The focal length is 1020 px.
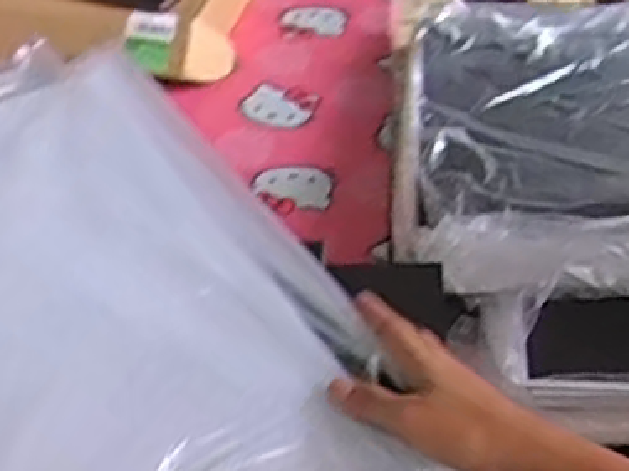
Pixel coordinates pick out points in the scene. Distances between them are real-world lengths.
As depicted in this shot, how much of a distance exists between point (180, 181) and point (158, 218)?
0.038 metres

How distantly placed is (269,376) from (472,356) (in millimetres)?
283

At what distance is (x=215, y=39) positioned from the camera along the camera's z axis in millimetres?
1139

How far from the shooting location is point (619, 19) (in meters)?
1.125

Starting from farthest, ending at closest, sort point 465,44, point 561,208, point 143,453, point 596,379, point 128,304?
point 465,44
point 561,208
point 596,379
point 128,304
point 143,453

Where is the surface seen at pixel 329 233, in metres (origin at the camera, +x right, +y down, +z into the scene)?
(0.015, -0.001, 0.957)

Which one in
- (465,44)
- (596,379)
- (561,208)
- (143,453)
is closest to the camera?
(143,453)

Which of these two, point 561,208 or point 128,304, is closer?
point 128,304

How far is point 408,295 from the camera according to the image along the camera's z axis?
2.683 feet

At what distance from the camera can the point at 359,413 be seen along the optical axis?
56.6cm

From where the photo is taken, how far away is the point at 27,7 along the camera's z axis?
116.2 centimetres

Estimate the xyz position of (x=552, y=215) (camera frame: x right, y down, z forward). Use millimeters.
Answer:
(200, -17, 846)

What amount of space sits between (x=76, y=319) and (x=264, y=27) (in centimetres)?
65.9

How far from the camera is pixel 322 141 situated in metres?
1.084

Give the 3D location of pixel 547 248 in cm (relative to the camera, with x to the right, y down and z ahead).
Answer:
(19.3, 1.1, 82.9)

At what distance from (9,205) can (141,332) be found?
0.153 m

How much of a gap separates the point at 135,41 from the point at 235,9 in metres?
0.116

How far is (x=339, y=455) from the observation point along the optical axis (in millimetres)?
546

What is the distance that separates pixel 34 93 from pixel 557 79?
0.528 metres

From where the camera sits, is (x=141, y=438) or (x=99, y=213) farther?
(x=99, y=213)

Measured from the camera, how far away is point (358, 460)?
1.781 feet

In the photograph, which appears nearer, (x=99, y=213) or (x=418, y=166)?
(x=99, y=213)

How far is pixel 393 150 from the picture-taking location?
1.059 metres
